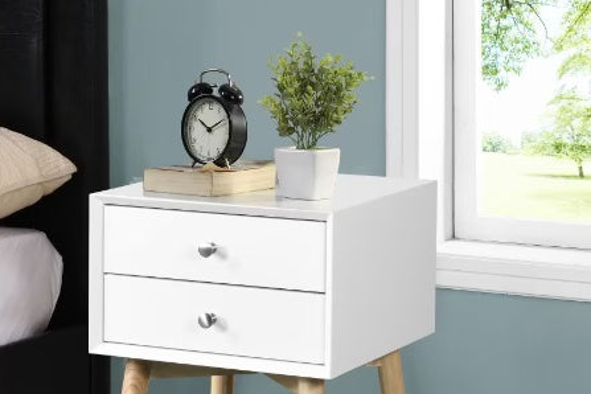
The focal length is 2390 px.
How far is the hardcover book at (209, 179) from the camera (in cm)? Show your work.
Edge pixels: (142, 184), (276, 176)
True span ≈ 20.1 cm
Apparent span = √((276 − 142)² + (184 − 176)²) = 134 px
Distance = focal length × true span ÷ apparent span = 2390 × 20.1 ÷ 134 = 358.5 cm
